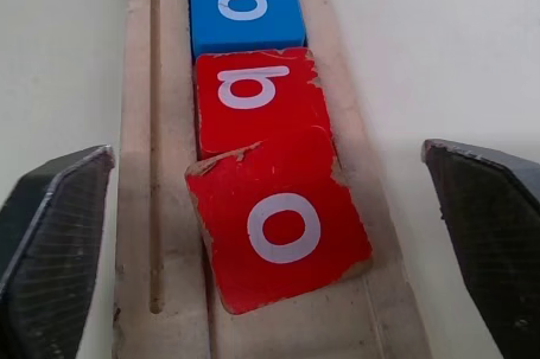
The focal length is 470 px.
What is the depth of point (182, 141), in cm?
11.2
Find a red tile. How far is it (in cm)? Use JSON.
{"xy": [280, 223], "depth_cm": 9.3}
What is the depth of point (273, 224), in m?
0.093
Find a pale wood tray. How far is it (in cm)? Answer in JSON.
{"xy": [338, 350], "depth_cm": 8.6}
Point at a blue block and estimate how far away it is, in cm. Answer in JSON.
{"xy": [243, 10], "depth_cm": 13.2}
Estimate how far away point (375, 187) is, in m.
0.105
